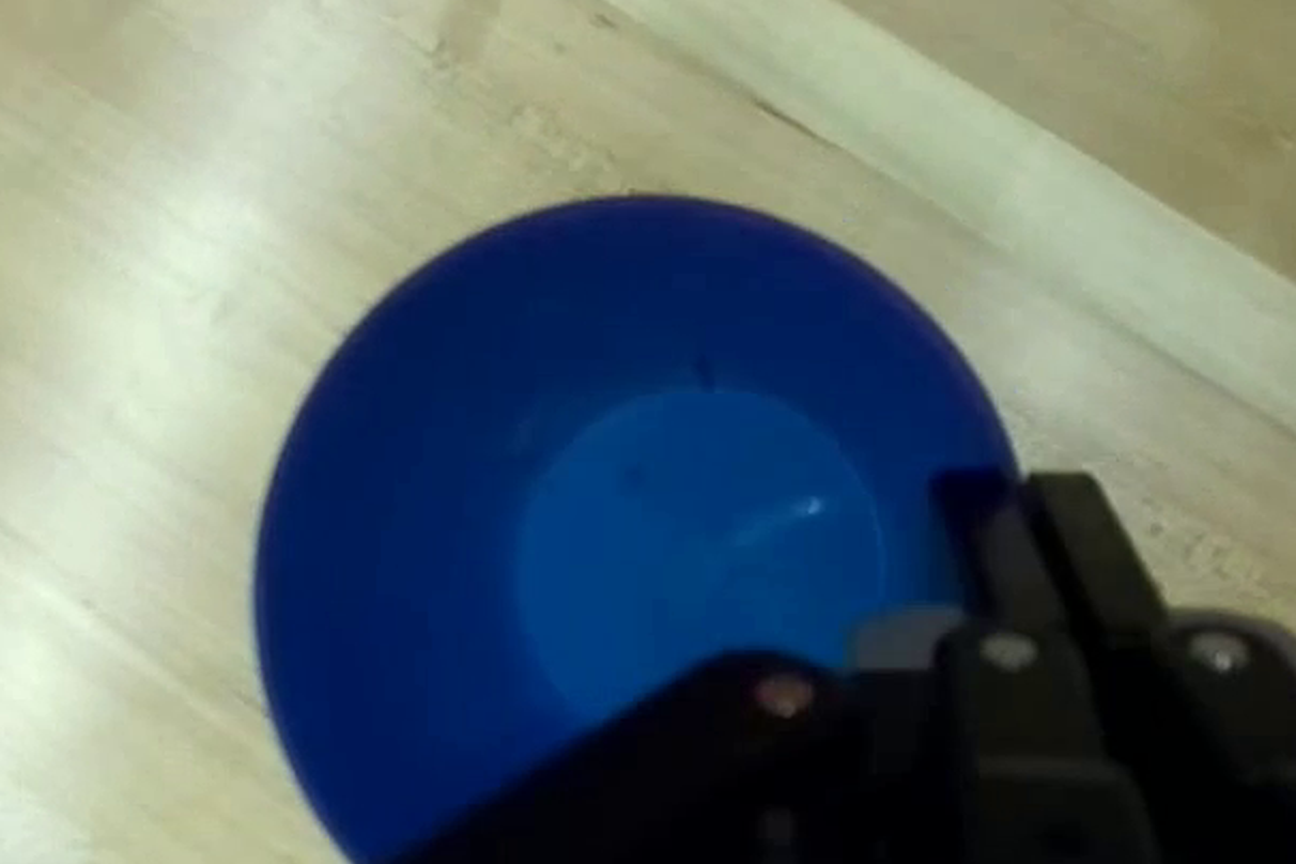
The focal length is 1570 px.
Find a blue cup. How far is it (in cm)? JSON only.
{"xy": [696, 540], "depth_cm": 19.7}
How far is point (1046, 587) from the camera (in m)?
0.140
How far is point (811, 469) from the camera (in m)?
0.197
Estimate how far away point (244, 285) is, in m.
0.344
